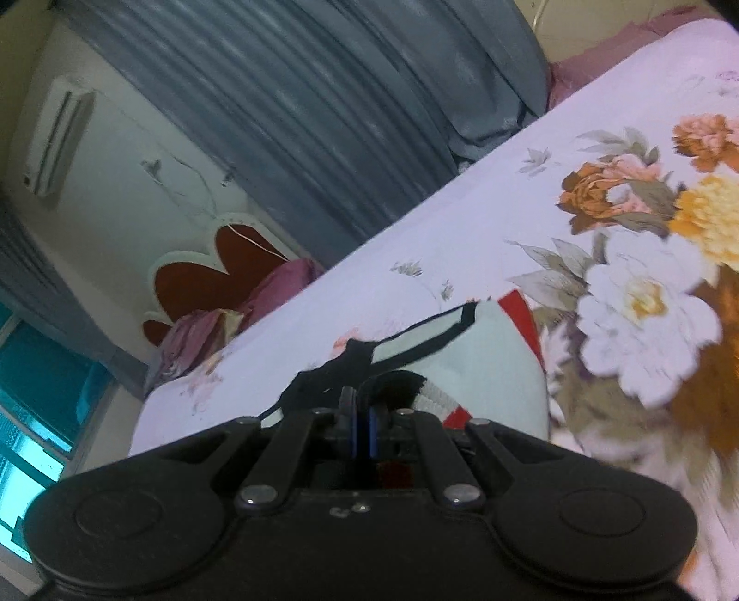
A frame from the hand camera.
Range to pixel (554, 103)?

~101 centimeters

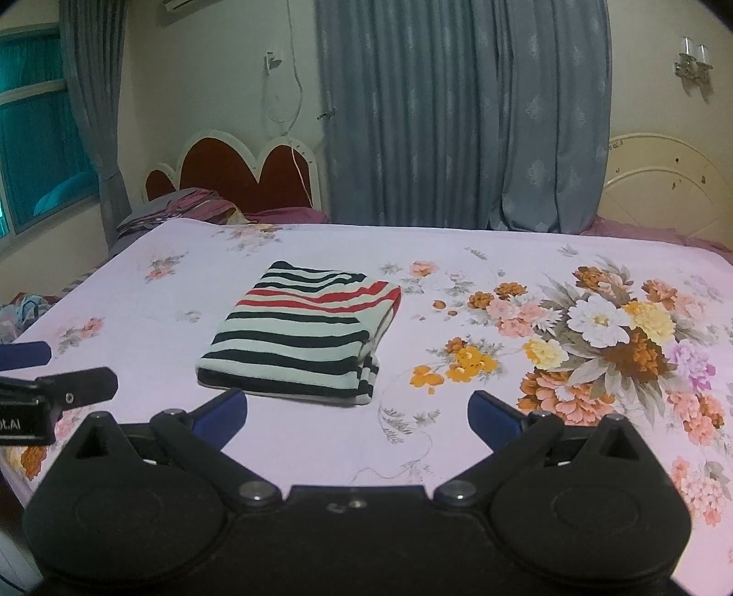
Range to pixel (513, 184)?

~153 centimeters

